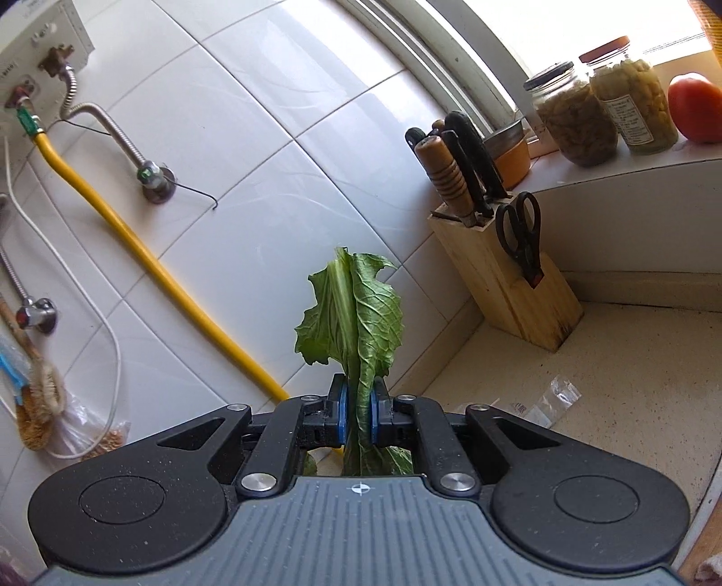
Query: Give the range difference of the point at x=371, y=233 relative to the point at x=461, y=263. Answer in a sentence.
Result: Along the viewing axis, the point at x=371, y=233 lies beyond the point at x=461, y=263 by 0.063 m.
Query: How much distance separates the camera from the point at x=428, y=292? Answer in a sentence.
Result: The distance between the lens and the point at x=428, y=292 is 0.503 m.
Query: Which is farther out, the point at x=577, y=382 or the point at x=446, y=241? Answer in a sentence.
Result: Of the point at x=577, y=382 and the point at x=446, y=241, the one with the larger depth is the point at x=446, y=241.
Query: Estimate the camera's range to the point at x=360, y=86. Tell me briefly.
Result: The point at x=360, y=86 sits 0.436 m from the camera.
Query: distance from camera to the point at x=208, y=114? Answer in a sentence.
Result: The point at x=208, y=114 appears at a camera distance of 0.371 m.
